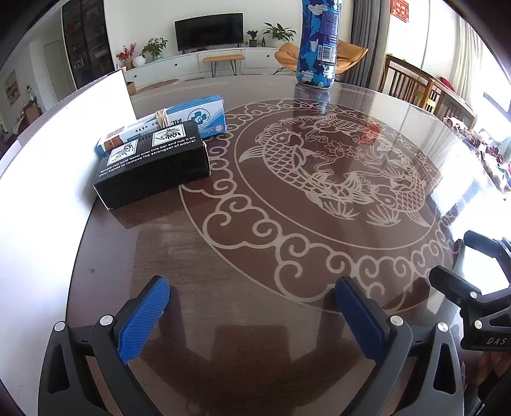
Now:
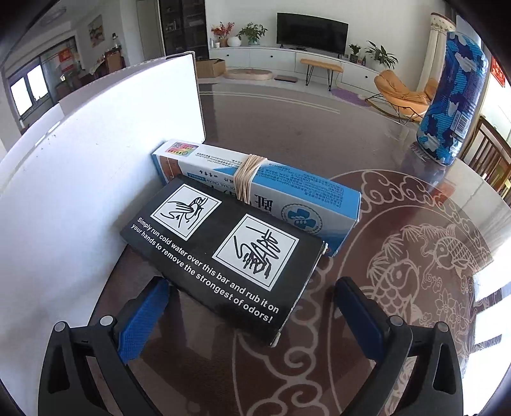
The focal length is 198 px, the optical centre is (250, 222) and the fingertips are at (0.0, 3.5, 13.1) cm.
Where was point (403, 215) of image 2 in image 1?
[281, 116]
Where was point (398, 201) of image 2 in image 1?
[275, 110]
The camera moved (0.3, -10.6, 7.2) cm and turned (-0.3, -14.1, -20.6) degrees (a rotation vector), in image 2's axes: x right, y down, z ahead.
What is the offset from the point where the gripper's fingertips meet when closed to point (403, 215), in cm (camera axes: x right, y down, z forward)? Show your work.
Same point in image 1: (281, 116)
Lens distortion: too large to triangulate
Estimated depth ≈ 14.4 cm
Right of the camera ≈ 14.2 cm
Down from the camera ≈ -0.6 cm
From the fingertips = (right, down, depth) - fingertips = (14.2, -0.6, 14.4) - (0.0, 3.5, 13.1) = (14.2, -4.1, 1.3) cm
Is that point where the fingertips would close? no
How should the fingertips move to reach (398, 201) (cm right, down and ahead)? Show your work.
Same point in image 1: (275, 110)
Lens distortion: too large to triangulate
Estimated depth ≈ 15.3 cm
Right of the camera ≈ 14.4 cm
Down from the camera ≈ -2.0 cm
From the fingertips = (right, down, depth) - fingertips = (14.4, -2.0, 15.3) - (0.0, 3.5, 13.1) = (14.4, -5.5, 2.2) cm
Is that point where the fingertips would close? no
